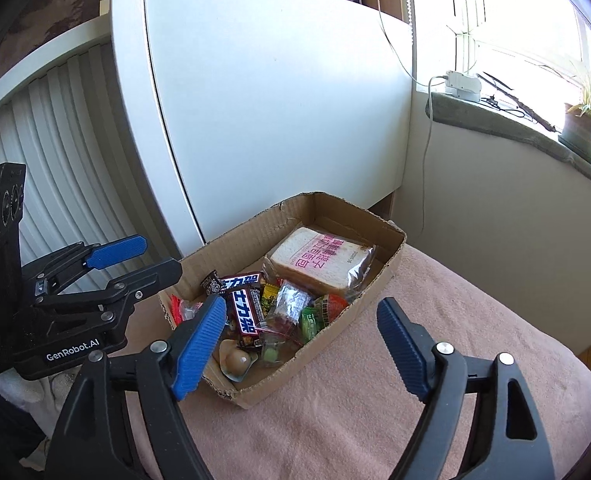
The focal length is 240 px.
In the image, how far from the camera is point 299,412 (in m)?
0.174

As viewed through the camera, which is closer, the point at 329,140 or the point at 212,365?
the point at 212,365

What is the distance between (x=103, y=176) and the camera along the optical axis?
0.294 metres

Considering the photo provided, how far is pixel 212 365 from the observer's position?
0.211 m

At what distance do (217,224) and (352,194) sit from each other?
0.332m

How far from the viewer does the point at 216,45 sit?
208 millimetres

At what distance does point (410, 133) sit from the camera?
0.587 meters

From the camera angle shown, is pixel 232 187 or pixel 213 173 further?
pixel 232 187

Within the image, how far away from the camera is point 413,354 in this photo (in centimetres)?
6.7

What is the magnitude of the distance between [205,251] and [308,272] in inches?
4.93

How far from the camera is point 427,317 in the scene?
23.4 cm

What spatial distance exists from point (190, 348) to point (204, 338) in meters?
0.012

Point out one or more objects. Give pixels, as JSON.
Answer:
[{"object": "box", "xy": [306, 360]}]

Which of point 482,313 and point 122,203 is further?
point 122,203

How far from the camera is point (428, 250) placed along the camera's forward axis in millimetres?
695

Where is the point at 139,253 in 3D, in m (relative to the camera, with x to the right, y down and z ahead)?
(-0.133, 0.012, 0.173)

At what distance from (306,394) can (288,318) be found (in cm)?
7.7

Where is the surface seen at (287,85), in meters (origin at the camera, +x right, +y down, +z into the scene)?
(-0.012, -0.231, 0.303)
